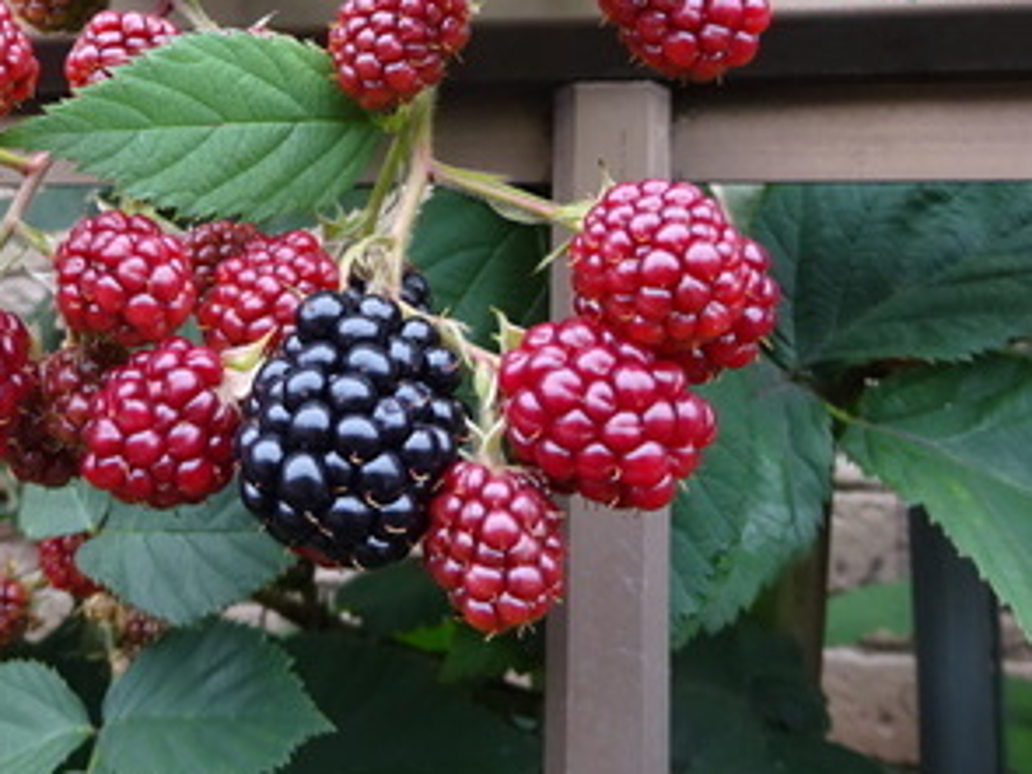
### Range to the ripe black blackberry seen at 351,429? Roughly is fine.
20 cm

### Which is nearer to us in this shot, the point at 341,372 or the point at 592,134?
the point at 341,372

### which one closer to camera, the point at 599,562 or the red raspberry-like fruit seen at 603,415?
the red raspberry-like fruit seen at 603,415

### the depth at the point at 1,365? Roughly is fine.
23 cm

